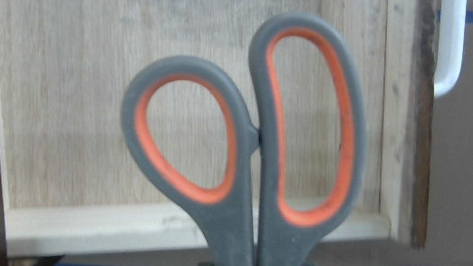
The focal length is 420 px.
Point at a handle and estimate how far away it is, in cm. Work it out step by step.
Location: (290, 231)
Edge pixels: (262, 169), (363, 165)
Size in pixels = sqrt((363 - 262)**2 + (169 - 165)**2) = 101 px
Actual size ~ 3.5 cm
Distance from the camera = focal length * actual size / size in pixels = 420 * 3.5 / 101 = 14.6 cm
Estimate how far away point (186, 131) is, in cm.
26.0
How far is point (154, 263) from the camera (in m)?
0.398
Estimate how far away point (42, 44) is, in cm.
24.7
